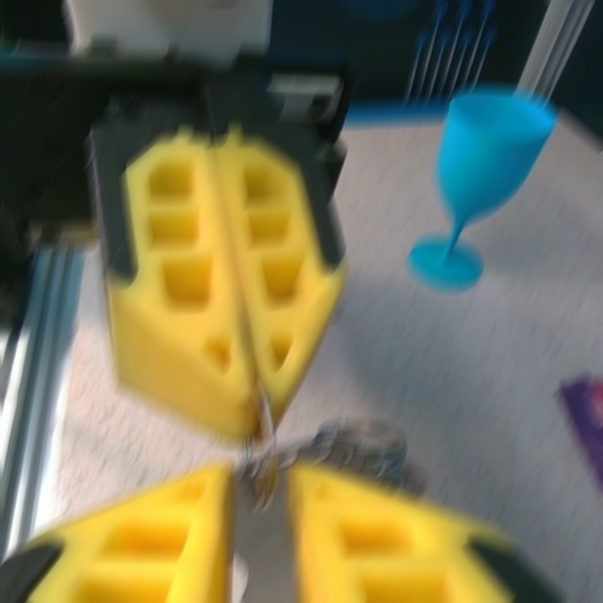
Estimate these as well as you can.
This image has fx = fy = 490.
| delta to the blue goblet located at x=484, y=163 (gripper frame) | right 0.181 m, then up 0.002 m, then forward 0.333 m |
